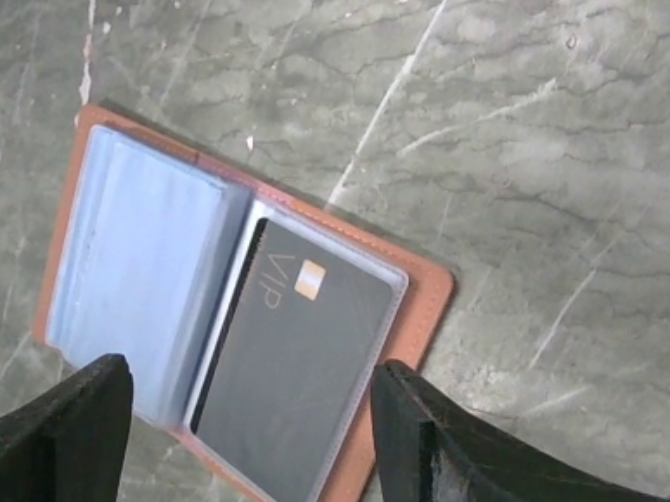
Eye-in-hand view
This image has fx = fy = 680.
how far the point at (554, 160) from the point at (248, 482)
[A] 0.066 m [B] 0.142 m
[B] 0.142 m
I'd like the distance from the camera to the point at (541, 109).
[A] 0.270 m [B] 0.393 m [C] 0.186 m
[C] 0.186 m
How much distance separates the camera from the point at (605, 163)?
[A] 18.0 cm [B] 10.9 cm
[A] 18.0 cm
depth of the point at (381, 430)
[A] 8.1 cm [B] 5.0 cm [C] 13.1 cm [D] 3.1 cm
[C] 13.1 cm
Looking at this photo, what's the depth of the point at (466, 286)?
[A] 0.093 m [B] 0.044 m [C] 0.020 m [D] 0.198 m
[D] 0.198 m
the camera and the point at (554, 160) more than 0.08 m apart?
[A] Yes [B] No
[A] Yes
